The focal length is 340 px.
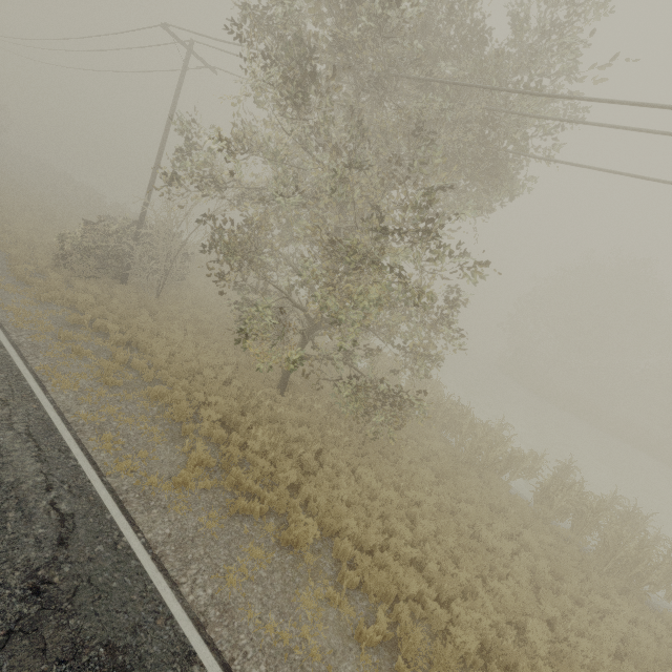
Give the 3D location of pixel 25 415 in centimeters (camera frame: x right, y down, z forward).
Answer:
(-733, 187, 794)

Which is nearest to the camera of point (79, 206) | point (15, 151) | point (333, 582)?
point (333, 582)

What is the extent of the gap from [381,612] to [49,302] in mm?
15878

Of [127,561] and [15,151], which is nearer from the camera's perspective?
[127,561]

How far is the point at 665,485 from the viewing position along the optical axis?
2384cm

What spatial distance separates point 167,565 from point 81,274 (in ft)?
54.2

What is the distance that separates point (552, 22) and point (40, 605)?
14.8 m

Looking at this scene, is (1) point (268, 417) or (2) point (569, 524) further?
(2) point (569, 524)

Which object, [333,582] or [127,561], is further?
[333,582]

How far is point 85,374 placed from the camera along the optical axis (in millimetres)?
10320

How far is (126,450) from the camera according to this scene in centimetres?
833

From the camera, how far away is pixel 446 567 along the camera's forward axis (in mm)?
8750

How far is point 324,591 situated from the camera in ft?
22.9

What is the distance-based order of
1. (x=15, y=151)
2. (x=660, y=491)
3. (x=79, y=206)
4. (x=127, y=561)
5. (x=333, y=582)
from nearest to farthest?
(x=127, y=561), (x=333, y=582), (x=660, y=491), (x=79, y=206), (x=15, y=151)

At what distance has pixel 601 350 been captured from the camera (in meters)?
34.3

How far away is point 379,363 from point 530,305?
29488 millimetres

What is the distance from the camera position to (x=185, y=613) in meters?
5.57

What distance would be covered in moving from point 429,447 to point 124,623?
11.5 meters

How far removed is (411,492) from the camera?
1044 cm

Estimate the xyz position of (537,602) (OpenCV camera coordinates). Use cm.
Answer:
(520, 689, 870)

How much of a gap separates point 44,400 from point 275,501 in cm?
646

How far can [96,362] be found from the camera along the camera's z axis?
11.0m
